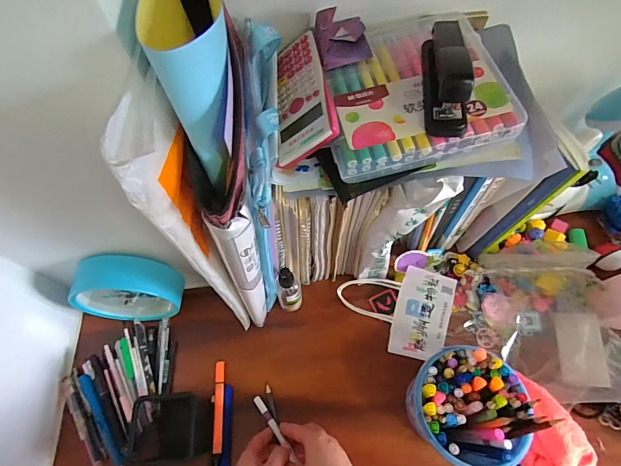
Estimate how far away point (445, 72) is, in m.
0.325
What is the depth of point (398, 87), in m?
0.369
